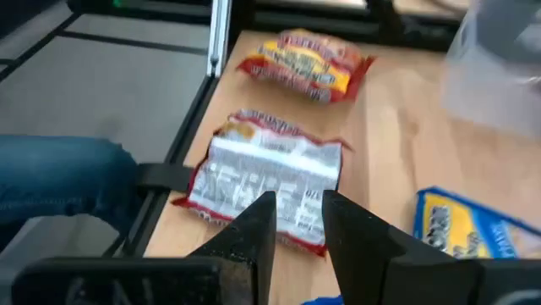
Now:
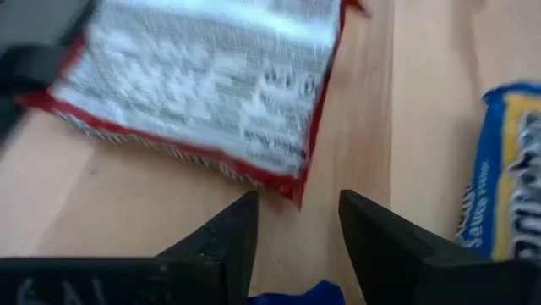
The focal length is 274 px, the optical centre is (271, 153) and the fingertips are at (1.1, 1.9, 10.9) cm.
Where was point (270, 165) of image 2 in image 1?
[311, 239]
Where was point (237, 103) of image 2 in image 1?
[293, 208]
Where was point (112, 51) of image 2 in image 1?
[223, 176]
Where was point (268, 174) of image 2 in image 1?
[309, 243]
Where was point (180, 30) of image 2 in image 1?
[262, 168]
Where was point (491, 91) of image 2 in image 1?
[420, 193]
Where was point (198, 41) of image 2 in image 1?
[271, 175]
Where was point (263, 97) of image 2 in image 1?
[306, 205]
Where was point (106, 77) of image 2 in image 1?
[221, 190]
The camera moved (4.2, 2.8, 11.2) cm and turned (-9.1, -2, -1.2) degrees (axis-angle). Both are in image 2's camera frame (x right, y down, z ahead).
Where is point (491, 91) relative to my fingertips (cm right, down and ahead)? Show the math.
Match in image 1: (420, 193)
Lens distortion: small
Without the rotation = (420, 193) rotated by (9.1, 2, 1.2) degrees = (430, 153)
Parallax in y = 153 − 91 = 62 px
Pixels from centre = 153 − 153 = 0 px
Depth = (focal length × move down − pixels from centre × move ahead) ÷ parallax = (274 × 2.8 − 0 × 11.2) ÷ 62 = (767.2 − 0) ÷ 62 = 767.2 ÷ 62 = 12.4 cm
Right of the camera ≈ 10.1 cm
Down from the camera ≈ -2.9 cm
Offset = (right, down, depth) − fingertips = (10.1, -2.9, 12.4) − (1.1, 1.9, 10.9) = (9.0, -4.8, 1.5) cm
Between the fingers? no
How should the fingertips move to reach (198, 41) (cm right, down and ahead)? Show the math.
Match in image 1: (271, 175)
Lens distortion: small
Without the rotation = (271, 175) rotated by (9.1, 2, 1.2) degrees = (281, 131)
Parallax in y = 131 − 41 = 90 px
Pixels from centre = 131 − 153 = -22 px
Depth = (focal length × move down − pixels from centre × move ahead) ÷ parallax = (274 × 2.8 − (-22) × 11.2) ÷ 90 = (767.2 − (-246.4)) ÷ 90 = 1013.6 ÷ 90 = 11.3 cm
Right of the camera = (x − centre x) × depth ÷ focal length = (198 − 271) × 11.3 ÷ 274 = -3.0 cm
Down from the camera = (y − centre y) × depth ÷ focal length = (41 − 153) × 11.3 ÷ 274 = -4.6 cm
Offset = (right, down, depth) − fingertips = (-3.0, -4.6, 11.3) − (1.1, 1.9, 10.9) = (-4.1, -6.5, 0.4) cm
Between the fingers? no
